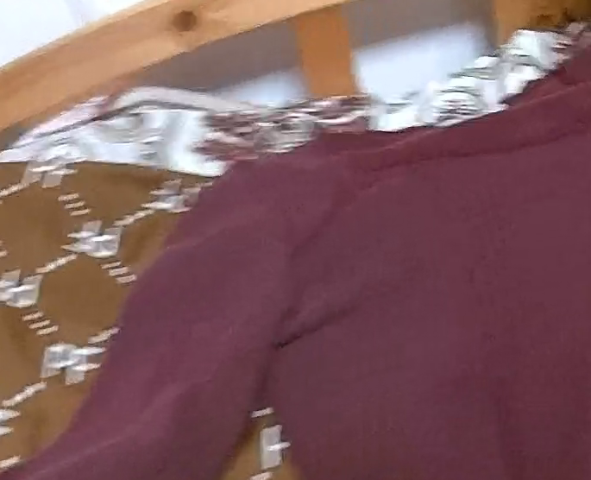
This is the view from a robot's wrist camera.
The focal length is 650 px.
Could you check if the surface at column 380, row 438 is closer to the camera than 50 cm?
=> yep
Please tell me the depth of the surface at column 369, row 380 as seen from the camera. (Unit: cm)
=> 35.4 cm
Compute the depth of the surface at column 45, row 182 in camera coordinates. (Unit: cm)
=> 47.4 cm
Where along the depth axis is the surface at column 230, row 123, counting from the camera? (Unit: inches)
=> 22.2 in
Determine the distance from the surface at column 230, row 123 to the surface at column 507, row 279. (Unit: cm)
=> 29.6 cm
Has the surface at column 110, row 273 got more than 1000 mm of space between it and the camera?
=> nope
